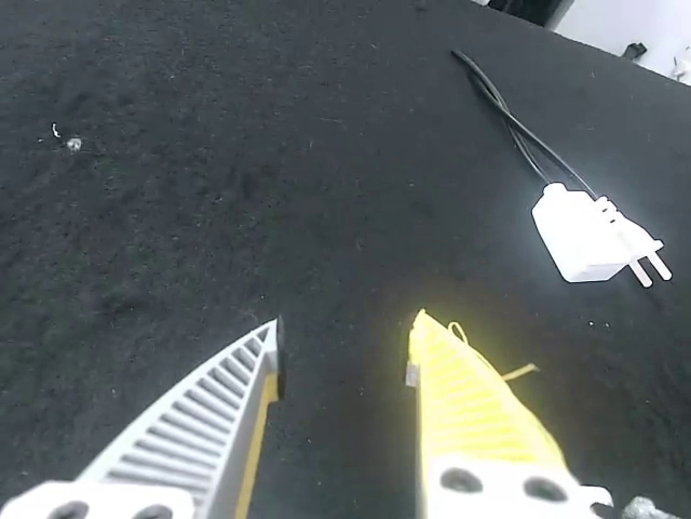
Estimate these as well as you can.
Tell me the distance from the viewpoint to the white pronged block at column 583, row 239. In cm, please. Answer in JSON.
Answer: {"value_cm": 24.6}
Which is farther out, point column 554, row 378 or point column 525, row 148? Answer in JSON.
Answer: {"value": "point column 525, row 148"}
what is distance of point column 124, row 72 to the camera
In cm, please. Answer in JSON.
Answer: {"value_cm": 25.7}
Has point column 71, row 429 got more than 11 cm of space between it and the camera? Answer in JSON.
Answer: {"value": true}
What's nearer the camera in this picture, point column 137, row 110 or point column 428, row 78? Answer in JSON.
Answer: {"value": "point column 137, row 110"}
